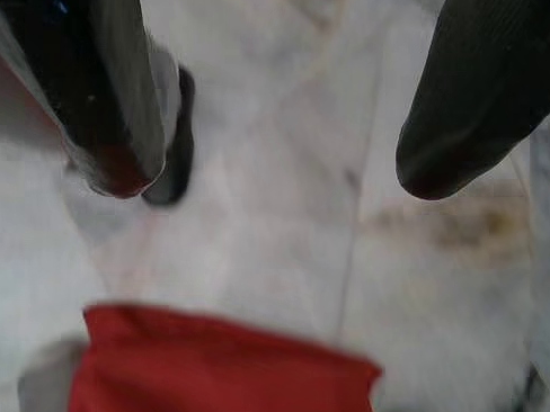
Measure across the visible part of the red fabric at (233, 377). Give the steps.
Physical size ≈ 36.7 cm
Edge pixels: (74, 377), (375, 377)
Size in the image = 375 - 74 = 301 px
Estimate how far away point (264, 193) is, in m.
0.620
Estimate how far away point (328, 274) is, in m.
0.614
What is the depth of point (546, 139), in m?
0.656
